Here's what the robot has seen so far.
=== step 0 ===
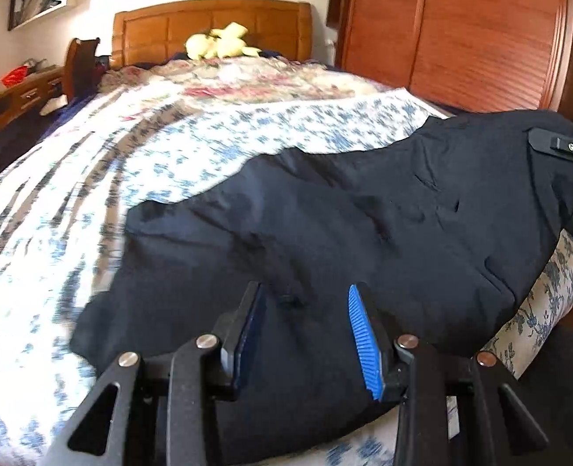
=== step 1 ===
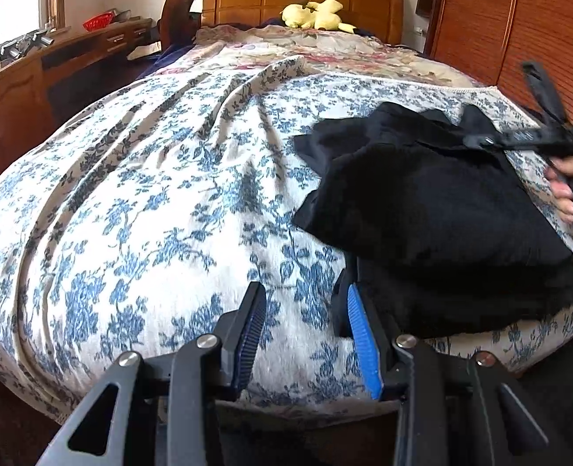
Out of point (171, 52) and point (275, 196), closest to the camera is point (275, 196).
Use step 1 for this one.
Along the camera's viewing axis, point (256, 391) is 15 cm out.
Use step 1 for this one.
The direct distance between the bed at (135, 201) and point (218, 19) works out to 184 cm.
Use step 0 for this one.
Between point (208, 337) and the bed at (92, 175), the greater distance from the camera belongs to the bed at (92, 175).
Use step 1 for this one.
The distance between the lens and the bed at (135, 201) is 25 cm.
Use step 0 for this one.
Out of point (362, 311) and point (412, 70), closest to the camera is point (362, 311).
